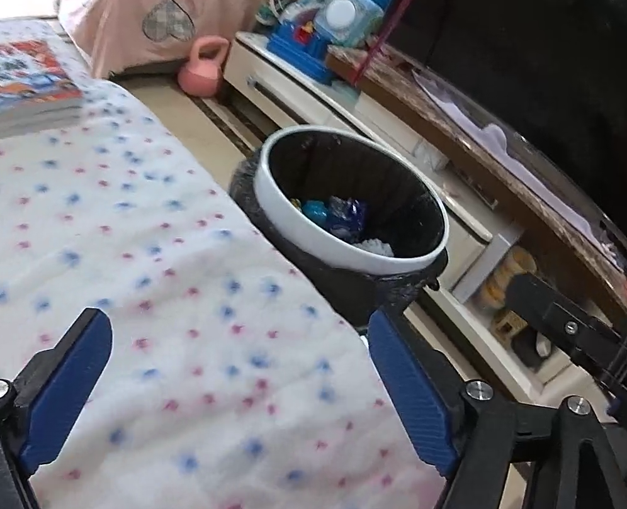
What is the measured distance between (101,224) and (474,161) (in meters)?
0.856

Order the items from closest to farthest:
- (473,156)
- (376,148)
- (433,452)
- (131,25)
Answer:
(433,452)
(376,148)
(473,156)
(131,25)

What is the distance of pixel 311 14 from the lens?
121.8 cm

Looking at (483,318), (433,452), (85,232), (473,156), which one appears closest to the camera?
(433,452)

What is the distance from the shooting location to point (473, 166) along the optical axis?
88.1cm

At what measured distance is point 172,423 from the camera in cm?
18.2

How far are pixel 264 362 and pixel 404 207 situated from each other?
274 millimetres

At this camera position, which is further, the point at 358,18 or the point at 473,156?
the point at 358,18

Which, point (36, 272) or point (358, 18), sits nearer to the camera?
point (36, 272)

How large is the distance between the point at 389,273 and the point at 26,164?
0.315m

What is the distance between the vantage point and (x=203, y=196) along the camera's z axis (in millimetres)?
311

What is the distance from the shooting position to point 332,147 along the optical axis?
44.3 cm

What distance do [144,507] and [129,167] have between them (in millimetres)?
268

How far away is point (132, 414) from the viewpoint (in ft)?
0.574

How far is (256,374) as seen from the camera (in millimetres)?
227

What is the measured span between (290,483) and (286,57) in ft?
4.196

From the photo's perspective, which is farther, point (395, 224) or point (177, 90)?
point (177, 90)

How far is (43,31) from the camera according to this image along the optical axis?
414 mm

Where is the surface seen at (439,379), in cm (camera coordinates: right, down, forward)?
(2.9, 2.8, 8.2)

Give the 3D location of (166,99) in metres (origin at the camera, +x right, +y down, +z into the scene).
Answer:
(-0.559, -0.601, 1.346)

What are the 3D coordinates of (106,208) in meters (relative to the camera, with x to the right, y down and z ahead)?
(-0.154, -0.033, 0.261)

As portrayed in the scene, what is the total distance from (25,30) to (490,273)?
1112 mm

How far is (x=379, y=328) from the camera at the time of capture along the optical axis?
0.351 feet
